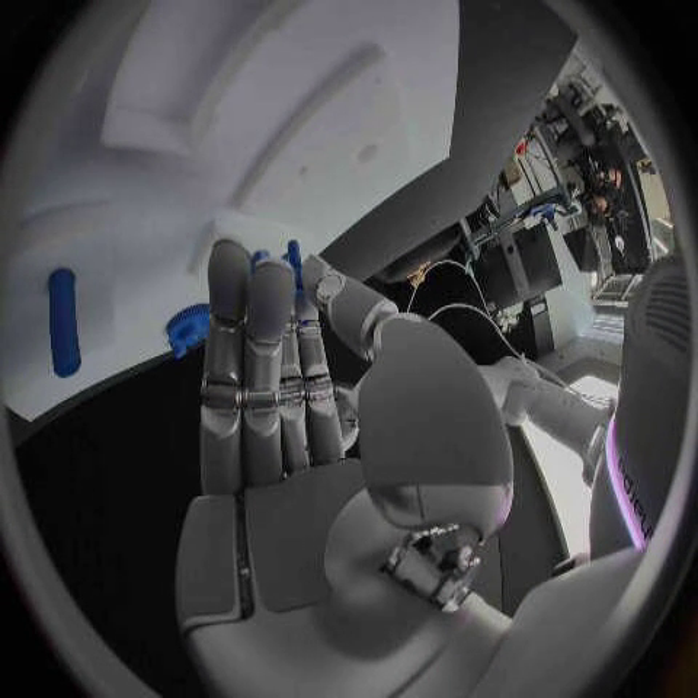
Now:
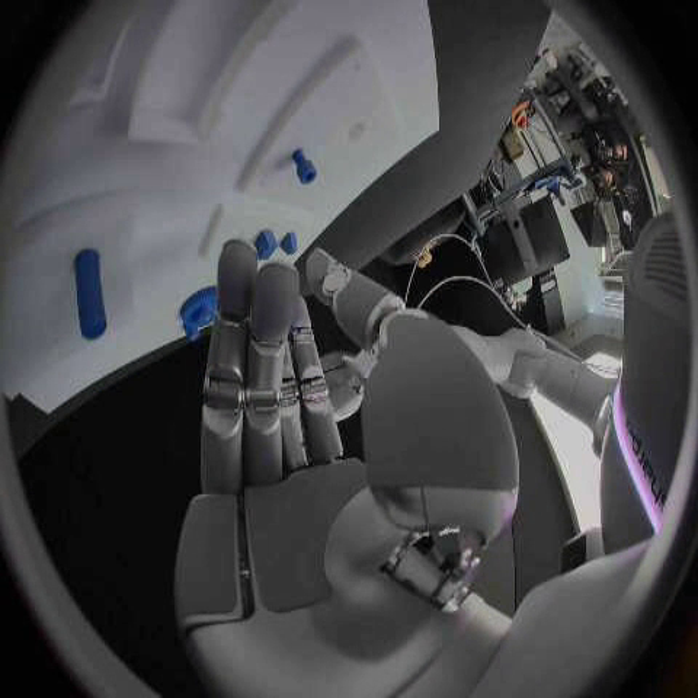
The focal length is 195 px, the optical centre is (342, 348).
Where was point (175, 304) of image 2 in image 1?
[161, 320]
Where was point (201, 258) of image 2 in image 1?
[190, 275]
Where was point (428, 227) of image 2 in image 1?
[424, 251]
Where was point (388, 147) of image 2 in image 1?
[397, 172]
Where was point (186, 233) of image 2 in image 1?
[174, 249]
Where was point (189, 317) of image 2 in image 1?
[176, 334]
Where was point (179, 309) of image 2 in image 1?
[165, 325]
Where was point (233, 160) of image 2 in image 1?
[228, 173]
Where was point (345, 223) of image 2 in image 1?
[344, 244]
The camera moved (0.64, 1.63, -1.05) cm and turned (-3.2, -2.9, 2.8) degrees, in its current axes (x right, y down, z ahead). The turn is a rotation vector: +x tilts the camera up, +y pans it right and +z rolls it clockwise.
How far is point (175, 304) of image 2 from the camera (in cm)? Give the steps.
In image 1: (161, 320)
Lens distortion: too large to triangulate
Estimated depth ~ 16.6 cm
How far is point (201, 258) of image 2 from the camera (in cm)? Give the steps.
In image 1: (190, 275)
Lens distortion: too large to triangulate
Estimated depth ~ 14.5 cm
